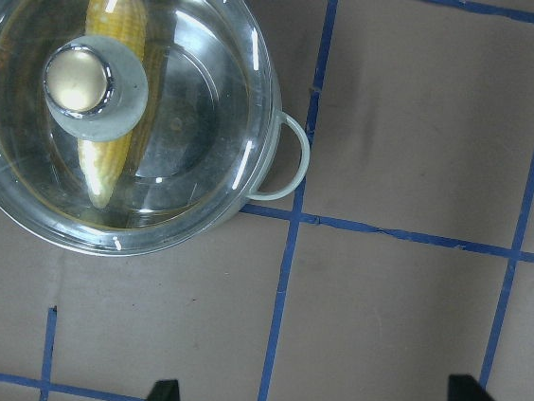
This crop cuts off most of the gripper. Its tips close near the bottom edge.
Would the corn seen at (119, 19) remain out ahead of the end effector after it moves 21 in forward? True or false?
false
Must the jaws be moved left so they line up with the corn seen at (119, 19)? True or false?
true
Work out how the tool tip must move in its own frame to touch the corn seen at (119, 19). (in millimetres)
Move the gripper 142 mm to the left, 209 mm up and 216 mm forward.
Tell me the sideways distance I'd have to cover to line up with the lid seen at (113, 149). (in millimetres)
157 mm to the left, approximately.
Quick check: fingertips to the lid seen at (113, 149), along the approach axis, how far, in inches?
The lid seen at (113, 149): 9.2 in.
